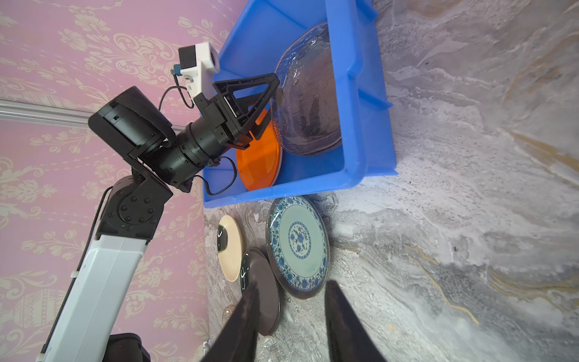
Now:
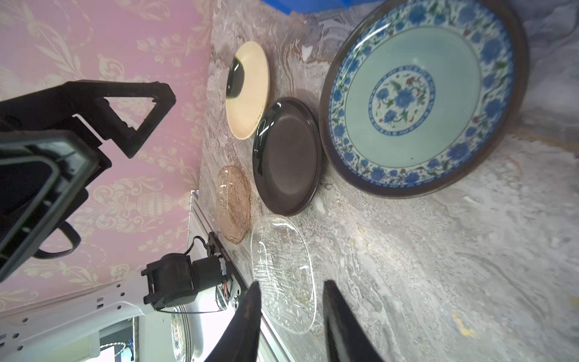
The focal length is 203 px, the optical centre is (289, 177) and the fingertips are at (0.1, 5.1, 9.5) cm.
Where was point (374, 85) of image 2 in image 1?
[288, 233]
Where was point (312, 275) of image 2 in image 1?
out of view
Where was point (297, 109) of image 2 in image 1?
[258, 254]
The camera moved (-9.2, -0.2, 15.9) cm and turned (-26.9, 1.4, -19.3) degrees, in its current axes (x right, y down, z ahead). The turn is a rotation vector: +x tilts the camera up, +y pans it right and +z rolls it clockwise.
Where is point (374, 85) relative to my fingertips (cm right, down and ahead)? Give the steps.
Same point in image 1: (288, 233)
Lens distortion: small
With the camera's turn undone = (288, 233) rotated by (26.9, -1.4, 19.3) degrees = (281, 133)
Parallax in x = 281 - 374 = -93 px
Pixels from centre = 281 - 289 = -8 px
Depth = (focal length * move right - pixels from centre * move ahead) / parallax = (203 * (-9.2) - (-8) * 15.9) / (-93) = (-1867.6 - (-127.2)) / (-93) = -1740.4 / (-93) = 18.7 cm
Right of the camera: about 7.8 cm
Down from the camera: about -7.9 cm
From the fingertips = (right, down, depth) - fingertips = (7.8, -7.9, 18.7) - (0.1, 5.1, 9.5) = (7.7, -13.0, 9.2) cm
Is that point where the fingertips would close? no
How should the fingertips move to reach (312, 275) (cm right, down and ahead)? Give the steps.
Same point in image 1: out of view, so can't triangulate
Depth by eye: about 26.4 cm
Right of the camera: about 3.0 cm
Down from the camera: about 11.9 cm
From the fingertips = (right, down, depth) - fingertips = (3.0, 11.9, 26.4) - (0.1, 5.1, 9.5) = (2.9, 6.8, 16.9) cm
Is that point where the fingertips would close? no
